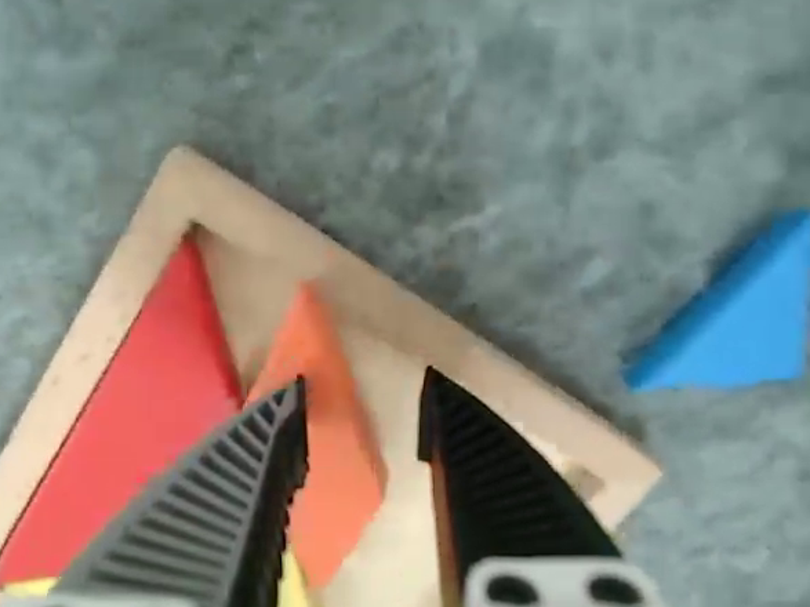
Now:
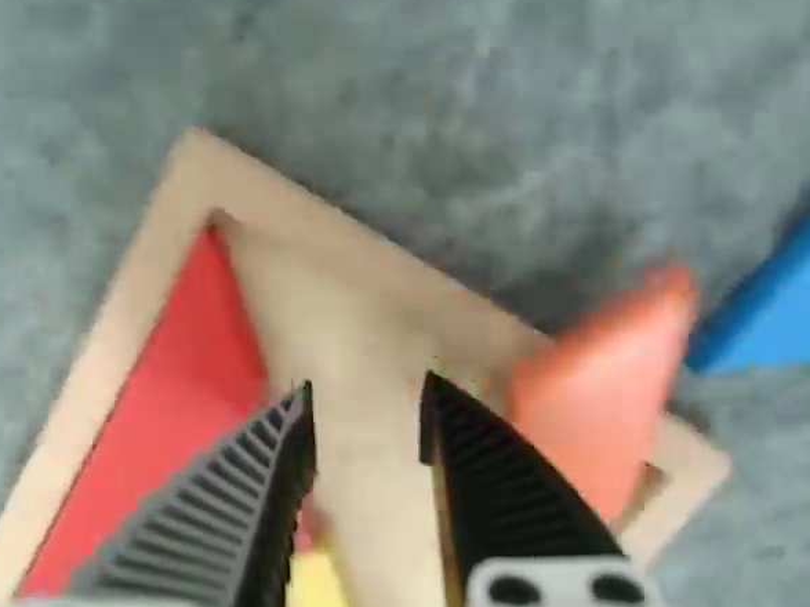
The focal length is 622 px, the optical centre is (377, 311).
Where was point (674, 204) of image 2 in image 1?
[620, 240]
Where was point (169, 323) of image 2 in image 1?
[149, 325]
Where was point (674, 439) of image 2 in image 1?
[609, 452]
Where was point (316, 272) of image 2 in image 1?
[290, 284]
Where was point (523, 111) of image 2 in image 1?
[488, 148]
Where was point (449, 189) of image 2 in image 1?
[417, 215]
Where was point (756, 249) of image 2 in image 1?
[692, 284]
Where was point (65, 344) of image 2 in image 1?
[47, 338]
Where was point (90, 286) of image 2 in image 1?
[74, 285]
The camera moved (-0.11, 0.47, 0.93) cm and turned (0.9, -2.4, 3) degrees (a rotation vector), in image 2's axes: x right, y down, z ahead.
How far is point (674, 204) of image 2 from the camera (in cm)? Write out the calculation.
Same point in image 1: (620, 240)
Lens distortion: small
Without the rotation = (620, 240) rotated by (-0.9, 2.4, -3) degrees = (646, 235)
Disparity in y = 235 - 204 = 31 px
Pixels from centre = 235 - 311 = -76 px
Depth = (focal length * move down - pixels from centre * move ahead) / disparity = (622 * 0.47 - (-76) * 0.93) / 31 = (292.34 - (-70.68)) / 31 = 363.02 / 31 = 11.7 cm
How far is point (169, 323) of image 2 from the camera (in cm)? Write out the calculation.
Same point in image 1: (149, 325)
Lens distortion: small
Without the rotation = (149, 325) rotated by (-0.9, 2.4, -3) degrees = (179, 346)
Disparity in y = 346 - 323 = 23 px
Pixels from centre = 346 - 311 = 35 px
Depth = (focal length * move down - pixels from centre * move ahead) / disparity = (622 * 0.47 - 35 * 0.93) / 23 = (292.34 - 32.55) / 23 = 259.79 / 23 = 11.3 cm
